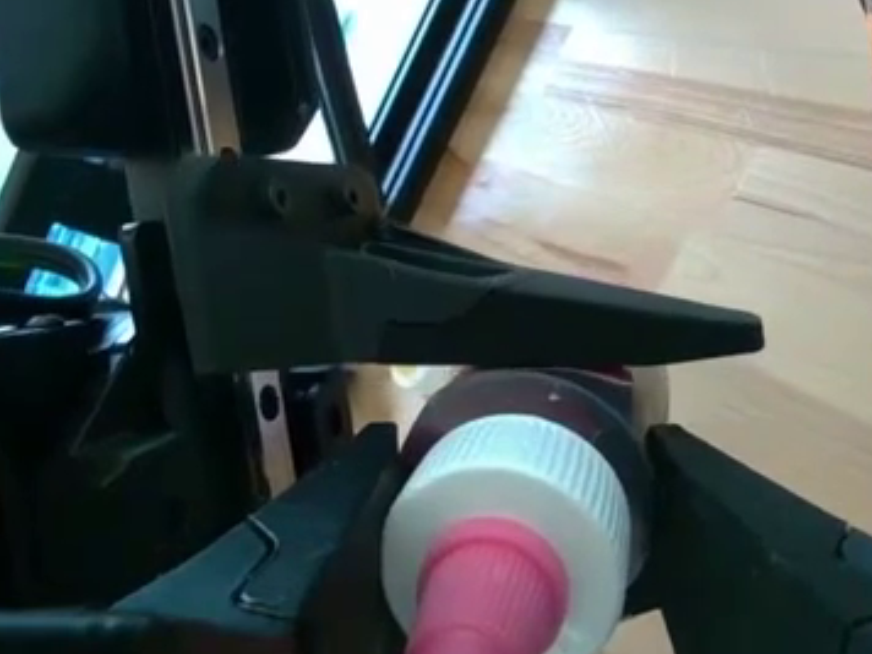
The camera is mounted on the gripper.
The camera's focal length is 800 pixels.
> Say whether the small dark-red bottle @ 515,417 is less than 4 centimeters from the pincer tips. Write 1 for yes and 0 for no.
1
